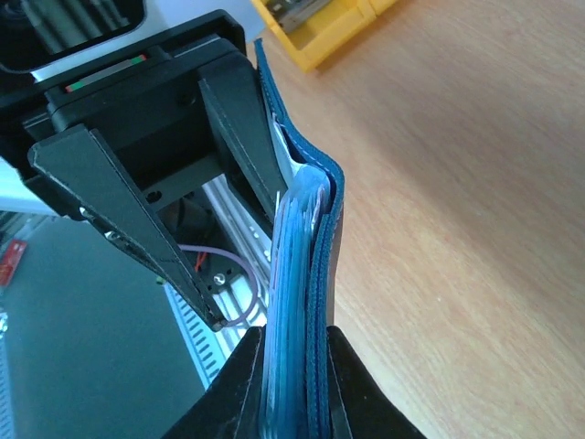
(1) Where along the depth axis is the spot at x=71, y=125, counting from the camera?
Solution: Depth: 11.6 centimeters.
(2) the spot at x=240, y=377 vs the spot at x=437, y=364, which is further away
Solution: The spot at x=437, y=364, by depth.
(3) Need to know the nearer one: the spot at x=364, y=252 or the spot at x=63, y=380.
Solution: That's the spot at x=364, y=252.
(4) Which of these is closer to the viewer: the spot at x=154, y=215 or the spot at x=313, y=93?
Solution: The spot at x=154, y=215 is closest.
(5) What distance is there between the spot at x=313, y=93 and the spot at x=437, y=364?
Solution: roughly 37.4 centimeters
